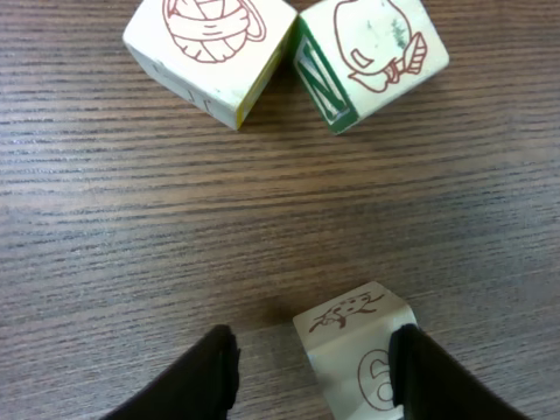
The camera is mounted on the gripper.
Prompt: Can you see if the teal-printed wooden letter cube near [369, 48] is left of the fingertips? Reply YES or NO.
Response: NO.

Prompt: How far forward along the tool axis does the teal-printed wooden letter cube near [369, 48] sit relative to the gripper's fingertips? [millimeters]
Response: Counting only the direction the gripper points, the teal-printed wooden letter cube near [369, 48] is ahead of the jaw tips by 32 millimeters.

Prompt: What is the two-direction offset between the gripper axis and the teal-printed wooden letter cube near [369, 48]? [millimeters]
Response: To center the teal-printed wooden letter cube near [369, 48] on the tool axis, the gripper moves 13 millimeters to the right and 67 millimeters up.

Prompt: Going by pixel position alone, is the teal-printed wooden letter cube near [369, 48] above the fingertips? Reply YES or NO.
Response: YES.

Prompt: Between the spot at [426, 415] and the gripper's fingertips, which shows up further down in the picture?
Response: The spot at [426, 415] is further down in the picture.

